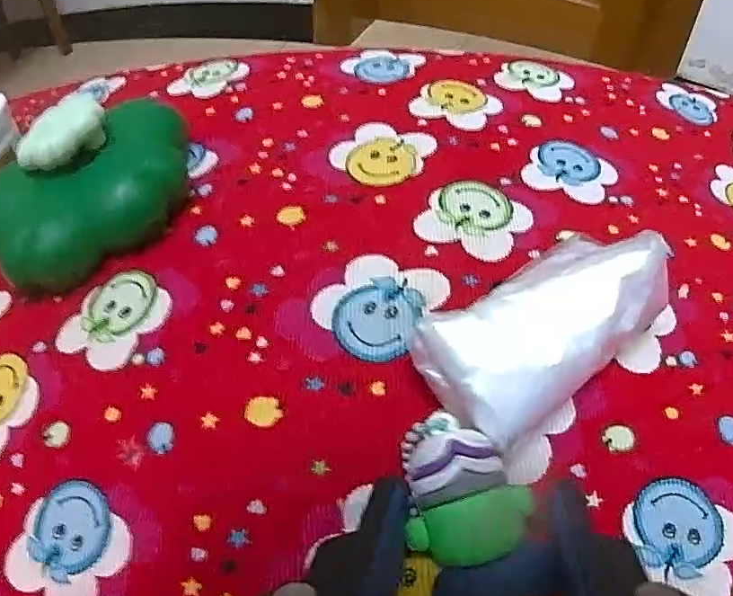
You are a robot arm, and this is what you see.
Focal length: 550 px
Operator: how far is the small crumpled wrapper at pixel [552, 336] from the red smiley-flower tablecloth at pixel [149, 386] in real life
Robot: 4.3 inches.
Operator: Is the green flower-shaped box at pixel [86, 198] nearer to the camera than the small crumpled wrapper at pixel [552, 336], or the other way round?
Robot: The small crumpled wrapper.
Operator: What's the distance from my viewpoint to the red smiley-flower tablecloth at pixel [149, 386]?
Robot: 5.9 inches.
